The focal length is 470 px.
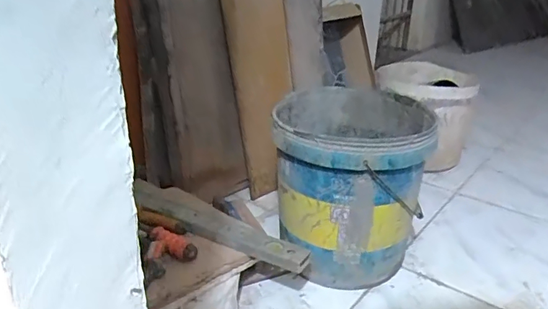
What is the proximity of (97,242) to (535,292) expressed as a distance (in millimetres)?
886

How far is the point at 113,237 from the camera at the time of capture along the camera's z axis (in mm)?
310

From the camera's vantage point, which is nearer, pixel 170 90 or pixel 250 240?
pixel 250 240

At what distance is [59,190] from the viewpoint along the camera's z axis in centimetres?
26.9

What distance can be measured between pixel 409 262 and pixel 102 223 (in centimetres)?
79.9

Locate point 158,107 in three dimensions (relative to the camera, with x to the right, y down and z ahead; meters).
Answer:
(-0.266, -0.109, 1.086)

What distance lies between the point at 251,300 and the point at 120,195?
0.61 meters

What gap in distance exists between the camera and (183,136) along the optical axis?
117.6cm

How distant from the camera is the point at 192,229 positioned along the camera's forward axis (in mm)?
861

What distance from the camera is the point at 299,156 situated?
0.79 metres

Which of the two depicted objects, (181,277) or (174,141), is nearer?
(181,277)

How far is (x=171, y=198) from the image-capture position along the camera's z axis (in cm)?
97.2

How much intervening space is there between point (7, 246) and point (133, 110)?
0.83m

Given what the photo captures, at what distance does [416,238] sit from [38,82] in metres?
0.94

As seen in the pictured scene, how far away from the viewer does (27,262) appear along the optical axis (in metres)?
0.27

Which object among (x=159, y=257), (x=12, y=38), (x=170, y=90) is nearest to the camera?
(x=12, y=38)

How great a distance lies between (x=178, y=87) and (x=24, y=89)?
2.752 feet

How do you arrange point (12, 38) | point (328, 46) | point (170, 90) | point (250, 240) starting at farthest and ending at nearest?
point (328, 46) > point (170, 90) > point (250, 240) > point (12, 38)

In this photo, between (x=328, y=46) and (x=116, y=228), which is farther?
(x=328, y=46)

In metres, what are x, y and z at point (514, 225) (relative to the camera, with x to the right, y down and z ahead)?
(0.561, 0.166, 1.101)

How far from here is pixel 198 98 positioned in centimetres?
114.3

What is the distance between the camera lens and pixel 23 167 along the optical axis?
252 mm

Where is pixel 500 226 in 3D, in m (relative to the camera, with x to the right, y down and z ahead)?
(0.524, 0.167, 1.091)
